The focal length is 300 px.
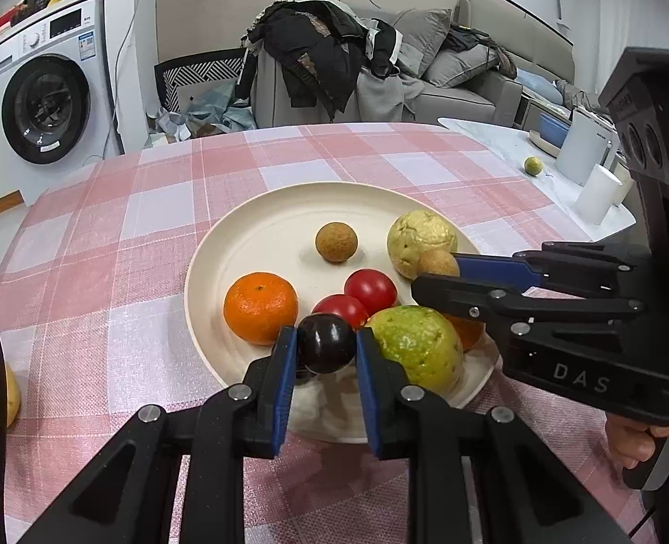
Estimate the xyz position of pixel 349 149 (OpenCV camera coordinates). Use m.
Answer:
(0.019, -0.151, 0.351)

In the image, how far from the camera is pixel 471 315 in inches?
4.73

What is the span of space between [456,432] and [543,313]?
0.056 metres

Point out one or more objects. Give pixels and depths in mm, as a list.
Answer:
- cream plate (255, 223): 215 mm
- yellow wrinkled fruit (420, 236): 175 mm
- dark plum (326, 349): 114 mm
- small green fruit (534, 166): 583 mm
- brown longan (336, 242): 196 mm

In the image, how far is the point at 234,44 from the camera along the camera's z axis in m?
1.211

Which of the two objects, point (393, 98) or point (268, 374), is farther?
point (393, 98)

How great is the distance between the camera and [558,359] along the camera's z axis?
68 millimetres

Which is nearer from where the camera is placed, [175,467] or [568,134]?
[175,467]

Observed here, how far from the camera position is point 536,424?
0.455 feet

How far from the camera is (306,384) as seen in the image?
0.149m

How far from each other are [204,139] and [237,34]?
4.634 feet

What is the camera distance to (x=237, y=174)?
288mm

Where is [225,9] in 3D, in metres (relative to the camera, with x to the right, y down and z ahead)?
(-0.562, -1.361, 1.032)

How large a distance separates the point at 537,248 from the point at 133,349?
1.172 feet

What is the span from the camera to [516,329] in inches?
3.51

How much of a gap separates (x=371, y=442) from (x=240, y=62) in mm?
1768

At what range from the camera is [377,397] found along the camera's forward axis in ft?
0.267

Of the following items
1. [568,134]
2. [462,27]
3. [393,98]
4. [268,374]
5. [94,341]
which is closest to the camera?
[268,374]
